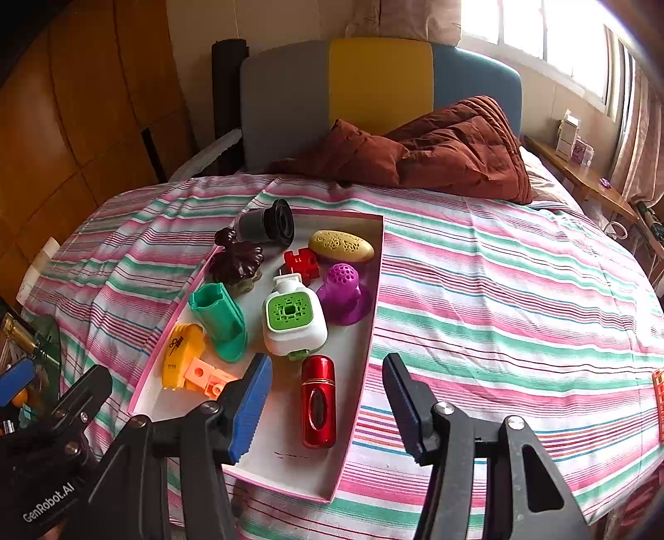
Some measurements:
The distance from the camera to pixel (159, 296) exceeds that to pixel (327, 374) by 4.1 in.
The range from the camera to pixel (504, 185) is 14.5 in.
The distance from the camera to pixel (274, 181) is 17.3 in.
From where the picture was taken, pixel (284, 314) is about 7.9 in away.
Between pixel (308, 70) and pixel (266, 241), the one that comes first in depth is pixel (266, 241).
